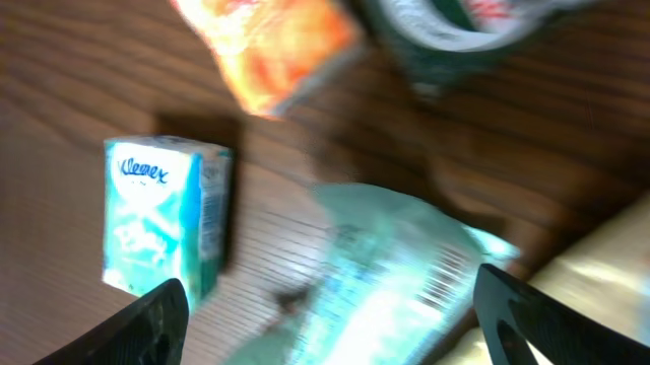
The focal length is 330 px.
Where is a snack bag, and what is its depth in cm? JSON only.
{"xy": [278, 41], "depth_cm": 11.8}
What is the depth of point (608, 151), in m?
0.125
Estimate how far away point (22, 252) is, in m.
0.206
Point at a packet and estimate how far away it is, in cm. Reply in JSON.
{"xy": [168, 171], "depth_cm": 13.8}
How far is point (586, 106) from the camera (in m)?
0.125
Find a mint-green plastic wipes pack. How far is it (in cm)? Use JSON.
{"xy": [389, 297], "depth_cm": 11.8}
